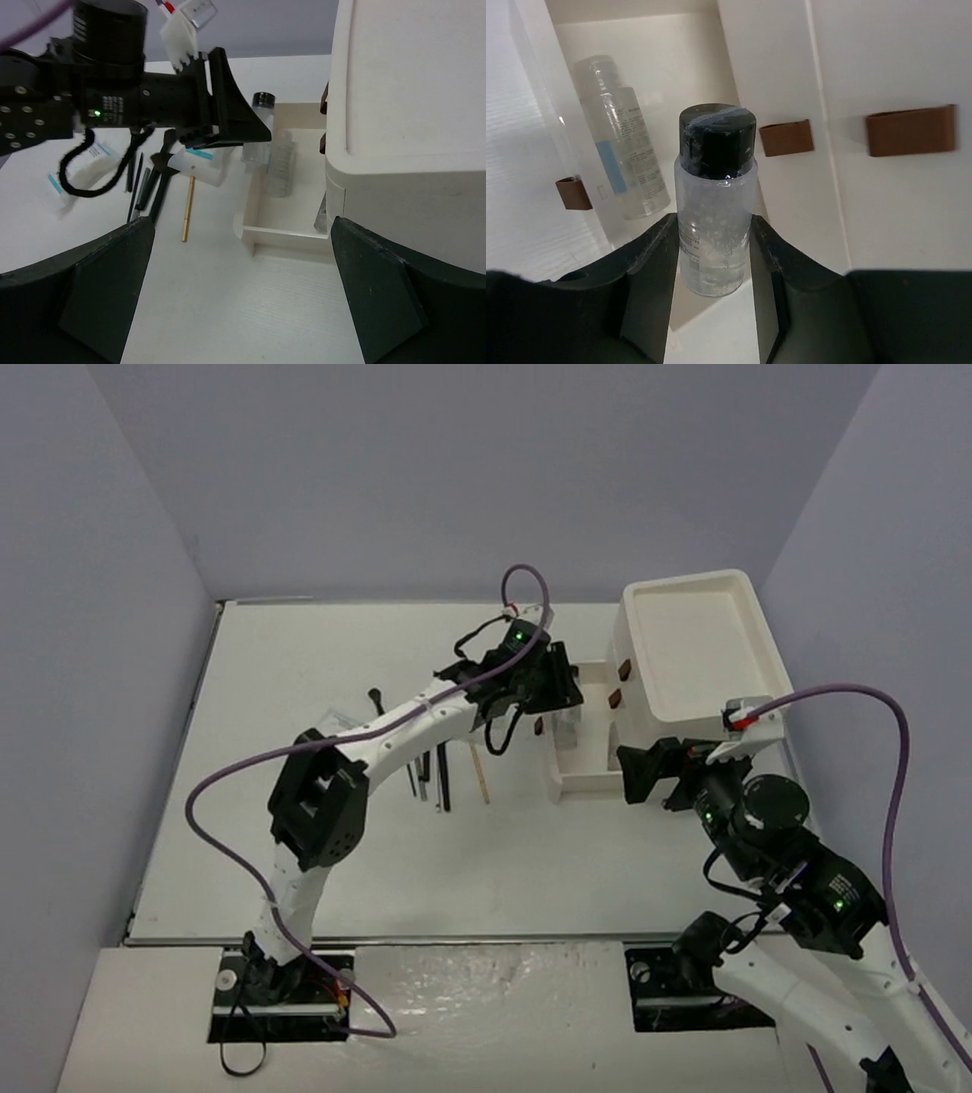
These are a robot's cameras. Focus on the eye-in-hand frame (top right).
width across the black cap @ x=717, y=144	2.7 cm
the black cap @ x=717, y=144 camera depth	10.2 cm
